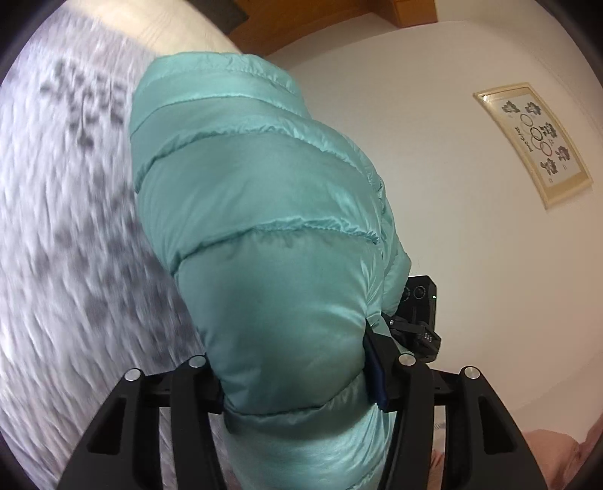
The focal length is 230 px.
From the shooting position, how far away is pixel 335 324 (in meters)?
0.077

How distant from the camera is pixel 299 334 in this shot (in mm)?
72

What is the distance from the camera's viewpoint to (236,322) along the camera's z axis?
7.2 cm

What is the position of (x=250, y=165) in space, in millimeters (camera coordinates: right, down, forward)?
(-18, -33, 77)

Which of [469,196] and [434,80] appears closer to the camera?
[469,196]

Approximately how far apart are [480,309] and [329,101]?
141.6cm

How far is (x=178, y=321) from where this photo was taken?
0.185m

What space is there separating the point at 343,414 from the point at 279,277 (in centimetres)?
5.9

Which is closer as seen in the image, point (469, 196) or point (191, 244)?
point (191, 244)

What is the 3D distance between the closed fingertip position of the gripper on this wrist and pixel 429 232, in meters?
0.852

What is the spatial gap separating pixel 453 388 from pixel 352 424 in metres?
0.042

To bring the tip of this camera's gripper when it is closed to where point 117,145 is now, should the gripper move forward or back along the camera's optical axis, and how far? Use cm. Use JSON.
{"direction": "forward", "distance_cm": 4.5}

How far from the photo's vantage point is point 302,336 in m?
0.072

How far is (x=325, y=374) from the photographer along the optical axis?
7.2cm

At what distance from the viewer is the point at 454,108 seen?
82.4 cm

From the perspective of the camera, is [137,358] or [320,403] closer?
[320,403]

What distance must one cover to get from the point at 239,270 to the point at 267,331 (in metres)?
0.021

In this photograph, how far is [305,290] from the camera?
2.93 inches

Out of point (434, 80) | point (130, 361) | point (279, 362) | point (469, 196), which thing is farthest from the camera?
point (434, 80)

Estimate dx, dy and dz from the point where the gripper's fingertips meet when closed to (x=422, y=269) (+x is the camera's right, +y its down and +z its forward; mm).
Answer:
(463, 15, 666)

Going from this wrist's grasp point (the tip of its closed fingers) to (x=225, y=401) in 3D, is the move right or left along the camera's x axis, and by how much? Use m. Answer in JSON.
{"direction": "left", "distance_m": 0.028}

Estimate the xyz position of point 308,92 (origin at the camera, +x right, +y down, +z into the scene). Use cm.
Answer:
(5.2, -117.7, 135.3)

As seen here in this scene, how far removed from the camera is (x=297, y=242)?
0.077m

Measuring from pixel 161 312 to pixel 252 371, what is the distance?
151 millimetres

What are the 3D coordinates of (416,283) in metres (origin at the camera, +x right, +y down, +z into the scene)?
(0.127, 0.030, 0.232)

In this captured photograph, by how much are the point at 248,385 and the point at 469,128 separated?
1290mm

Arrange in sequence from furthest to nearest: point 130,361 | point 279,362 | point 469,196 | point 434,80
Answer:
point 434,80 > point 469,196 > point 130,361 > point 279,362
